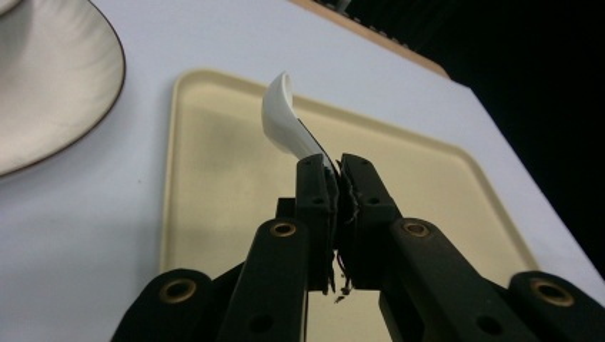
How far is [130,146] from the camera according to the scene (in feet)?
0.600

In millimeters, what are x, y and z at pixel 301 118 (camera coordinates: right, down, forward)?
(1, -46, 278)

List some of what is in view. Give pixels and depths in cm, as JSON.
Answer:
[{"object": "spoon", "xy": [286, 117], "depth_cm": 12.8}]

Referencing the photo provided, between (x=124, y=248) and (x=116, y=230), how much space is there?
0.42 inches

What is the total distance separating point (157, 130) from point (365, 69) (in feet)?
1.021

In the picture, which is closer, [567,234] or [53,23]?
[53,23]

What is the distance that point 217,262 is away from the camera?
0.168 m

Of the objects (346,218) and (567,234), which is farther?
(567,234)

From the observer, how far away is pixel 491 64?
1.118 metres

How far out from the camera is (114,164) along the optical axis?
0.563 ft

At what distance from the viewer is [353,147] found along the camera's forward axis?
0.298m

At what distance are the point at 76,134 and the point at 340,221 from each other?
0.452ft

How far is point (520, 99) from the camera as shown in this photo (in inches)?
39.06

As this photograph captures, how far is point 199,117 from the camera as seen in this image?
8.62 inches

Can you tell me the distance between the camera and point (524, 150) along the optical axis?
0.935m

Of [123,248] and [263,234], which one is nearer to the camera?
[263,234]

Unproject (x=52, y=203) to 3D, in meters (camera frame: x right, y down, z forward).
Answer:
(-0.118, 0.016, 0.145)

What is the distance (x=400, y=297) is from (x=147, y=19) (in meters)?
0.283
